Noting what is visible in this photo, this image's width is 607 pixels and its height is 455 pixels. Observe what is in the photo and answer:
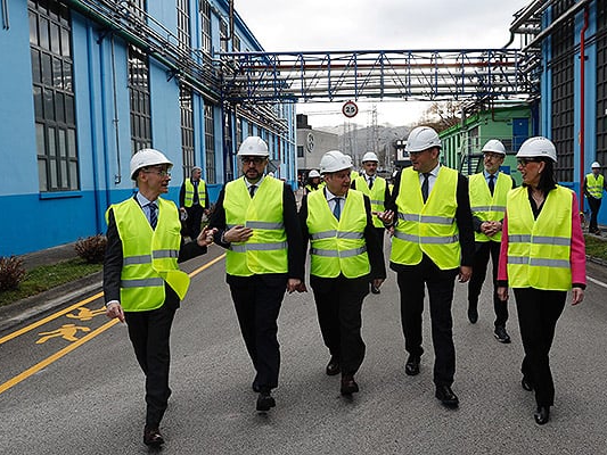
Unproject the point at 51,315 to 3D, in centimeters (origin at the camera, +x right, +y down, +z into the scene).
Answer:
(-334, 117, 845)

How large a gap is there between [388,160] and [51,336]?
6163cm

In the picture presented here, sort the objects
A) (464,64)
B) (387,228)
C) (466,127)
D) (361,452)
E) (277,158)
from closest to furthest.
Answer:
(361,452)
(387,228)
(464,64)
(466,127)
(277,158)

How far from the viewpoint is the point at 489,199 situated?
6.87 metres

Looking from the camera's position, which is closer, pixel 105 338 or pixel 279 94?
pixel 105 338

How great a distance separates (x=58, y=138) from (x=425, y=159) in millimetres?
13091

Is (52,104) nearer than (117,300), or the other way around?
(117,300)

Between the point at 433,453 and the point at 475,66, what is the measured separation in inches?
989

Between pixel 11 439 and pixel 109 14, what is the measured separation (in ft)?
52.7

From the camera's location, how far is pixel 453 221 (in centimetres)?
512

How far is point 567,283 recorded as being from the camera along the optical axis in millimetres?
4434

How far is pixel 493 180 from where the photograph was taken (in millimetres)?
6950

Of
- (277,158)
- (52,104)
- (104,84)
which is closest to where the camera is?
(52,104)

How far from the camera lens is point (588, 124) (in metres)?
19.5

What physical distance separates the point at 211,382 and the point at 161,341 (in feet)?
4.02

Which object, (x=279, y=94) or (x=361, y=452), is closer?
(x=361, y=452)

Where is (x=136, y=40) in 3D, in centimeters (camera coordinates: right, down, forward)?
(-527, -590, 1999)

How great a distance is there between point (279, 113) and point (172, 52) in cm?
2841

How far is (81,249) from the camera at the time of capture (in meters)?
12.8

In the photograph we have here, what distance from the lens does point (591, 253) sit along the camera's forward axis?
13.1m

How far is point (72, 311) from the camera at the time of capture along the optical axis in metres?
8.70

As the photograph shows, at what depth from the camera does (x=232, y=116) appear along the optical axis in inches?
1367

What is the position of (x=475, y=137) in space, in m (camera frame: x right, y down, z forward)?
(8.80, -4.63, 32.10)
